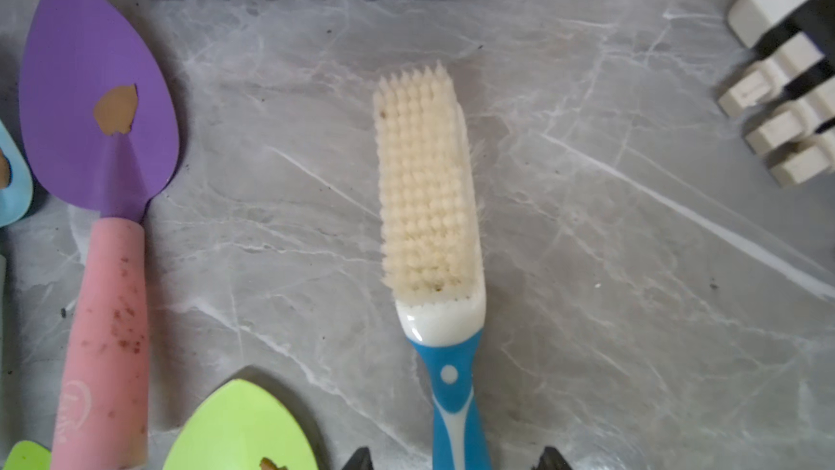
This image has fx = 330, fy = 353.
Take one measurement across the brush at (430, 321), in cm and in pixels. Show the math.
Physical size: about 3.1 cm
Edges: (401, 325), (484, 316)
Size in the image = sqrt((484 - 401)^2 + (325 - 316)^2) = 83 px
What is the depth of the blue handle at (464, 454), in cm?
12.8
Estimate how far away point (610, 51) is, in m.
0.139
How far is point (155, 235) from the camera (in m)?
0.156
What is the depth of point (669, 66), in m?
0.135
